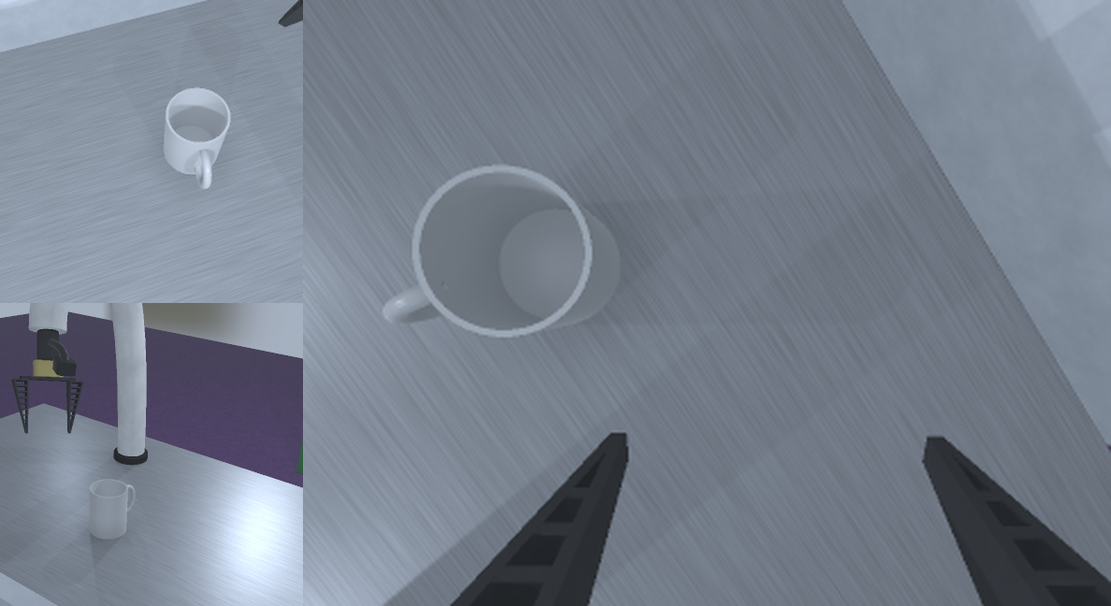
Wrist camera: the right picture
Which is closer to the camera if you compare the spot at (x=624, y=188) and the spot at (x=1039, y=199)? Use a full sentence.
Between the spot at (x=624, y=188) and the spot at (x=1039, y=199), the lens is nearest to the spot at (x=624, y=188).
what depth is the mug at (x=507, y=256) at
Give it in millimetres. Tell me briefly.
The depth of the mug at (x=507, y=256) is 318 mm.
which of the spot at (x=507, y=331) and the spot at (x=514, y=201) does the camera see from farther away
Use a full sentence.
In terms of distance to the camera, between the spot at (x=507, y=331) and the spot at (x=514, y=201) the larger belongs to the spot at (x=514, y=201).
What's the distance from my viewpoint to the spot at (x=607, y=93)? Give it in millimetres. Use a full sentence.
In camera coordinates, the spot at (x=607, y=93) has a depth of 322 mm.
